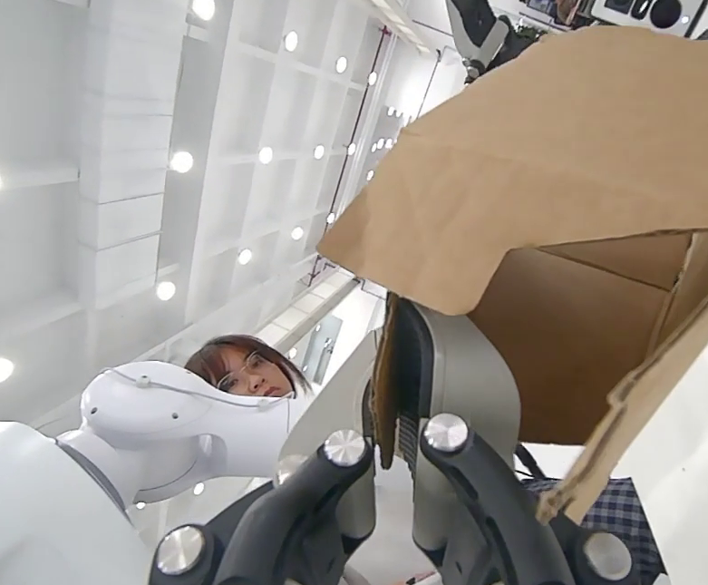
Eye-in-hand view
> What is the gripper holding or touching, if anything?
It seems to be gripping a flap of a cardboard box.
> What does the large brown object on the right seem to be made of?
Corrugated cardboard
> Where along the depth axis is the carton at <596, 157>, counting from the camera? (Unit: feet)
The depth at the carton at <596, 157> is 0.3 feet.
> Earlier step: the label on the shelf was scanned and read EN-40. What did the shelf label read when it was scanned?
EN-40
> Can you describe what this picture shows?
A robot gripper is at an open cardboard box, with a white robot arm, a person wearing glasses and a white ceiling with round lights behind it.
